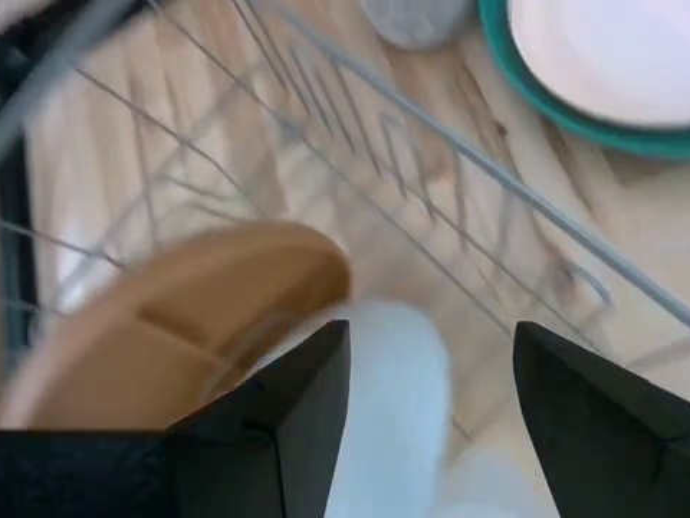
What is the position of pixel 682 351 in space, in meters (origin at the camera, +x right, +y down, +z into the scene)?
(0.192, 0.053, 0.250)

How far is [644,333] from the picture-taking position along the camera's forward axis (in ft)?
0.85

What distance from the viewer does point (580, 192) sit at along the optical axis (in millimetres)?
291

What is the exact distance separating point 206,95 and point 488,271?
30.7cm

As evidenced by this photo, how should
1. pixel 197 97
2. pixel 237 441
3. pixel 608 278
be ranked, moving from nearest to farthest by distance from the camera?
pixel 237 441 → pixel 608 278 → pixel 197 97

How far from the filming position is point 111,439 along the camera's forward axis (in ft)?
0.12

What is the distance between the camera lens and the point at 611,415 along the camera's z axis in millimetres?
63

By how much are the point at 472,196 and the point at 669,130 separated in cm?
12.3

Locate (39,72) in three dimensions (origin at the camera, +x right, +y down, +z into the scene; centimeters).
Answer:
(-33.4, -20.4, 53.1)

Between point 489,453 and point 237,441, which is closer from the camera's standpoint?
point 237,441

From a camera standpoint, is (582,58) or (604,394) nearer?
(604,394)

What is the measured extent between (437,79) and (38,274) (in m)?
0.42

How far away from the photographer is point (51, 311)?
455 mm

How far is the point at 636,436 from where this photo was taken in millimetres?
58

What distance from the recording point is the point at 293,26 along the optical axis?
41.7 centimetres

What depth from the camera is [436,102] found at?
0.35m

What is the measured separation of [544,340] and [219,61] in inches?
17.16
